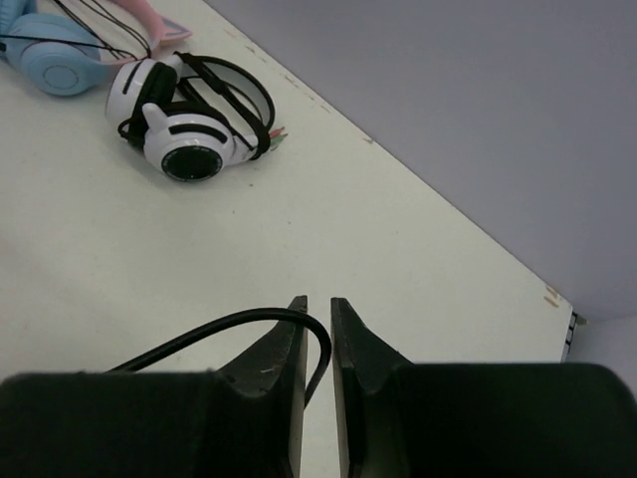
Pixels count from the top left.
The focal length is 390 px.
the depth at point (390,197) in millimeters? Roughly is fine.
~598 mm.
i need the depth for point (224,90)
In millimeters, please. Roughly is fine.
~479 mm.
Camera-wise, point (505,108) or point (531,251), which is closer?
Point (505,108).
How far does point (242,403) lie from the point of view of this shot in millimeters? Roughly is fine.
~44 mm.
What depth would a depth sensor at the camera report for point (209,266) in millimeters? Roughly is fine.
~455 mm.
